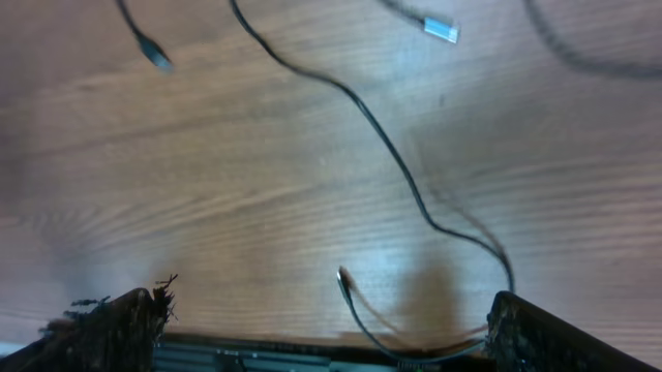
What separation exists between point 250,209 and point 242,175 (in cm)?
4.0

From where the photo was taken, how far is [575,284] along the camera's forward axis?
294 millimetres

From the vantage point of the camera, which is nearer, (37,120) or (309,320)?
(309,320)

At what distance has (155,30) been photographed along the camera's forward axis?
13.89 inches

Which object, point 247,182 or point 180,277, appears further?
point 180,277

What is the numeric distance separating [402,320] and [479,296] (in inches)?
3.36

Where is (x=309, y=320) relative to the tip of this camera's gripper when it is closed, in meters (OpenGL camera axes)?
(-0.022, -0.130, -0.309)

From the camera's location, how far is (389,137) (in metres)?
0.309

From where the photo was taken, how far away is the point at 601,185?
26.6 centimetres

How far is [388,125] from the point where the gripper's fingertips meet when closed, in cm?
23.5

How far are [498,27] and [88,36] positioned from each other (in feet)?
1.410

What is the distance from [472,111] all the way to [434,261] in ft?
0.484

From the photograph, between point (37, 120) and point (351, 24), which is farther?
point (37, 120)

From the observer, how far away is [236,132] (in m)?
0.359

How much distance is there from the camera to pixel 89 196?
18.28 inches

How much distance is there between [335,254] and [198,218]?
0.584ft

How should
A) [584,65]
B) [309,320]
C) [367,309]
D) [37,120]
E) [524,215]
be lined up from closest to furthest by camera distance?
[584,65]
[524,215]
[367,309]
[309,320]
[37,120]

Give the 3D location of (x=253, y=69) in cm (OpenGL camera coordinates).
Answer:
(-7.3, 11.4, -33.1)

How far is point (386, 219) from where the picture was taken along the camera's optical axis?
33.3 centimetres

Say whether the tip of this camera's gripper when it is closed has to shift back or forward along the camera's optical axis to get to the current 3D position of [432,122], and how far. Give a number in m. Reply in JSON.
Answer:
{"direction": "forward", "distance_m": 0.198}

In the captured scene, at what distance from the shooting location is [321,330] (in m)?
0.402

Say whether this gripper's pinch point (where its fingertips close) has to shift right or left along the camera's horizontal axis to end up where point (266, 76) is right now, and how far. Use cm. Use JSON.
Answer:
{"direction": "left", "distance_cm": 6.1}

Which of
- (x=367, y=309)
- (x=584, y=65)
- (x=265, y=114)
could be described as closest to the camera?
(x=584, y=65)

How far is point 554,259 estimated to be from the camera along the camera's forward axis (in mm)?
294

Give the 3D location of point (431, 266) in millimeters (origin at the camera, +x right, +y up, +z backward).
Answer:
(103, -81, -333)

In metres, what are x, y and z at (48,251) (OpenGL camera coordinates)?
(-0.451, -0.108, -0.535)

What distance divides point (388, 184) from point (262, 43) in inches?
7.13
